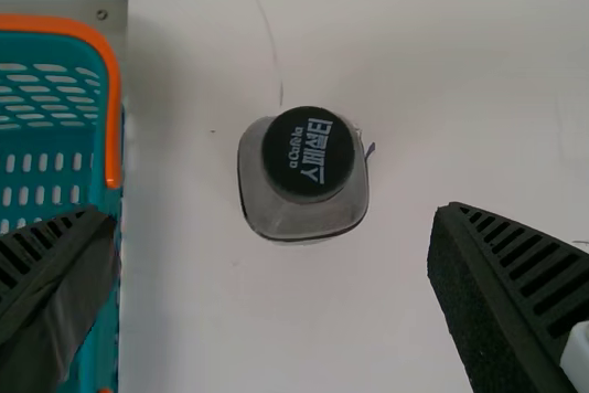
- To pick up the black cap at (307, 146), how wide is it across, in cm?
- 3.8 cm
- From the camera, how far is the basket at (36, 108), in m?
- 0.423 m
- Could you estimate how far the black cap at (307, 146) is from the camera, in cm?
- 17.7 cm
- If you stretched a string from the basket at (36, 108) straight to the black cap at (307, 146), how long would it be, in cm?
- 36.6 cm
